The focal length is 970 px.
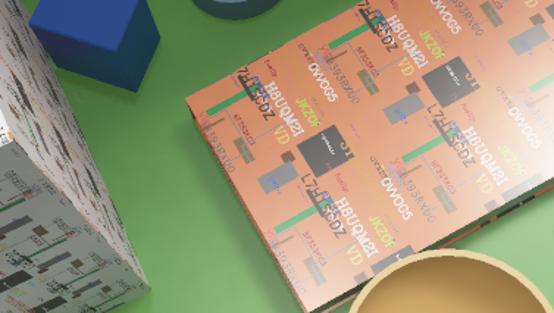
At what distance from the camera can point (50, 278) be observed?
1.260 ft

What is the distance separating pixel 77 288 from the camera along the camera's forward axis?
1.348 ft

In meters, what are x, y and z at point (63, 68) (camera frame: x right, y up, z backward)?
(-0.112, 0.046, -0.506)

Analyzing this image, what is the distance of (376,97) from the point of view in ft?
1.519

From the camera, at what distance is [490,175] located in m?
0.447

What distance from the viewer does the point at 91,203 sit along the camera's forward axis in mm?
387

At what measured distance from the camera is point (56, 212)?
1.076 feet

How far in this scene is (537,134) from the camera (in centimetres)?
45.2

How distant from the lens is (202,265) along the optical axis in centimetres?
46.8

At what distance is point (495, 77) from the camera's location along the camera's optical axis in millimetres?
462
